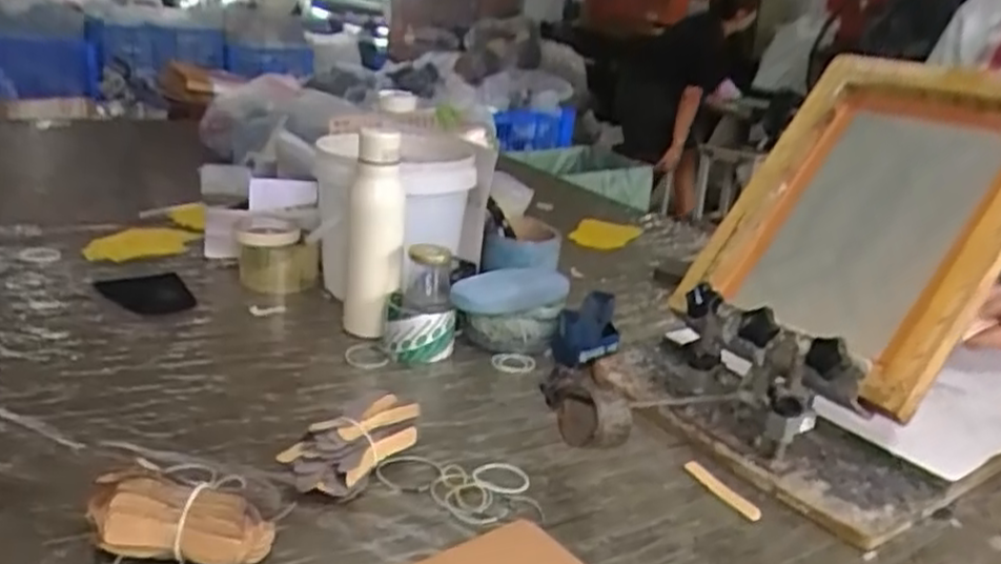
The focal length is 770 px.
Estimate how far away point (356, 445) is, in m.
0.63
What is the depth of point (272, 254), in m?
1.03
